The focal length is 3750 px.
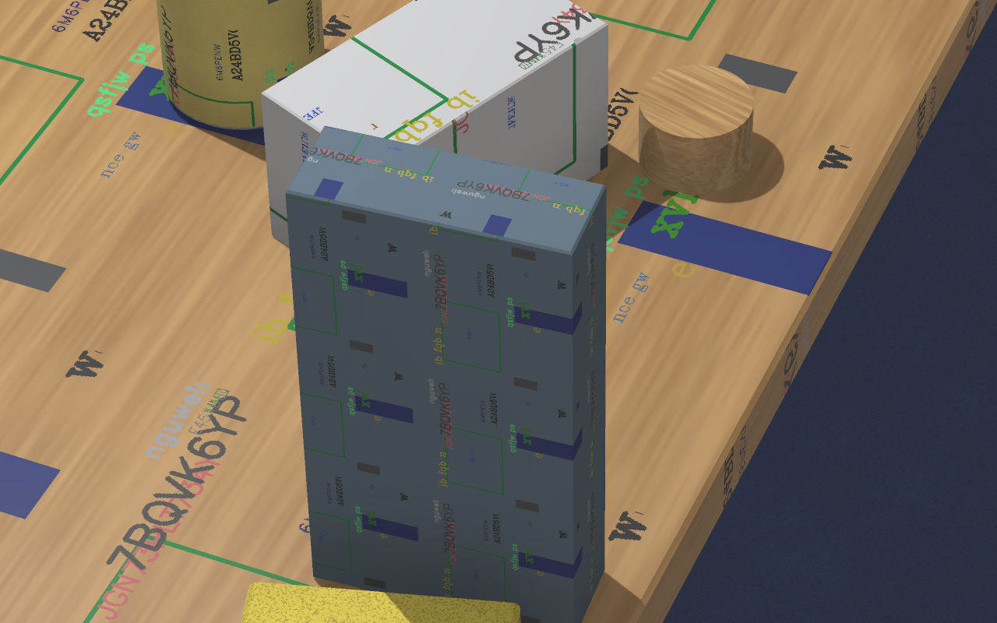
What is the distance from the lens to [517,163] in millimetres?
1451

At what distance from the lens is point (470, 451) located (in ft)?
4.15

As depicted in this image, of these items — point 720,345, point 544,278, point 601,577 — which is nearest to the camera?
point 544,278

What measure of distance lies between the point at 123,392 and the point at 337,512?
13.7cm

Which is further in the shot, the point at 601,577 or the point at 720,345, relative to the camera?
the point at 720,345

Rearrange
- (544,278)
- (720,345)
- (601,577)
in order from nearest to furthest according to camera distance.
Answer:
(544,278), (601,577), (720,345)

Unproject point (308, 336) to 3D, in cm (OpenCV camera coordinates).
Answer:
(-6.3, 0.8, 125.5)

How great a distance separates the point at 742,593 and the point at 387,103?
0.90 meters

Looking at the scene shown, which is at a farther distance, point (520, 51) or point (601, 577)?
point (520, 51)

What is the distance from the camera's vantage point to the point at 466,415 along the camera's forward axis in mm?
1255

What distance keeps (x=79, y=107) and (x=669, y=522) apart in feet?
1.09

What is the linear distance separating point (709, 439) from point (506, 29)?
0.603ft

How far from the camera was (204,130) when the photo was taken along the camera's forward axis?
4.987 ft

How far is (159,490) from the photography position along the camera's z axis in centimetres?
137.1

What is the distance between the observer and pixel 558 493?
4.150 feet

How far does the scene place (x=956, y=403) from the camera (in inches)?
93.50

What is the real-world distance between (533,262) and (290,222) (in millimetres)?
84

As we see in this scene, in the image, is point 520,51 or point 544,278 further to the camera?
point 520,51

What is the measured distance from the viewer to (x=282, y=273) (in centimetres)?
145.6

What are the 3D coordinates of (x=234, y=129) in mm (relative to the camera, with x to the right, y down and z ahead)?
(-107, -74, 1519)

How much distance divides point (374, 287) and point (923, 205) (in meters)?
1.33

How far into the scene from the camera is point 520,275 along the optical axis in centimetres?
120.3

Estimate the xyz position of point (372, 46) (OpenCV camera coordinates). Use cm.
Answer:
(-4.8, -10.2, 144.1)
